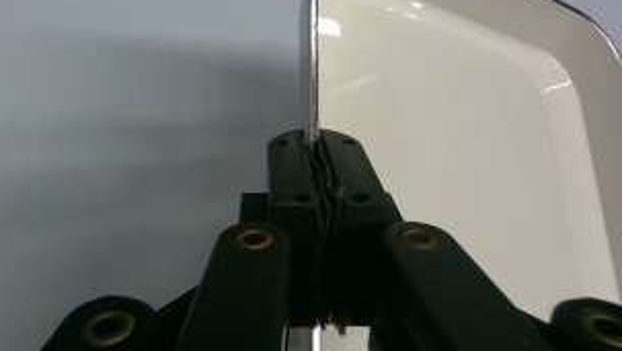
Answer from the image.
So how far away from us is pixel [567, 42] in this picture in millimeters? Leave out the unit. 250
From the camera, how far is pixel [610, 99] in millimeters? Leave out the unit. 241
how far is it pixel [21, 204] to pixel [557, 113]
Answer in millimeters. Leave out the unit. 262
farther from camera: pixel [304, 304] or pixel [501, 64]? pixel [501, 64]
